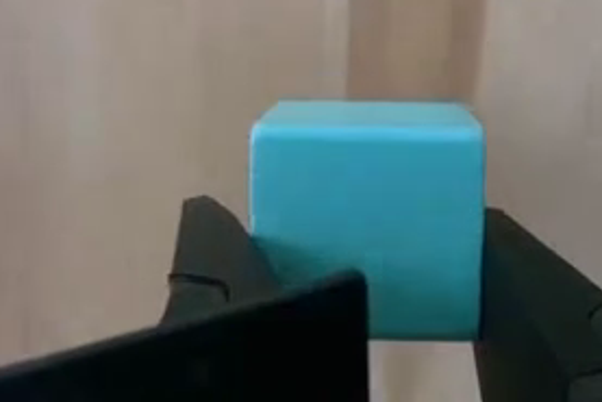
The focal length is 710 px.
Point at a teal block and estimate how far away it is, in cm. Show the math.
Location: (366, 166)
Edge pixels: (251, 221), (481, 221)
Size in pixels = 481 - 251 = 230 px
Physical size ≈ 2.9 cm
Depth = focal length * physical size / size in pixels = 710 * 2.9 / 230 = 9.0 cm
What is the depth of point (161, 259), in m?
0.140
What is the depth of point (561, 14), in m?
0.153
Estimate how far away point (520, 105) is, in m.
0.151
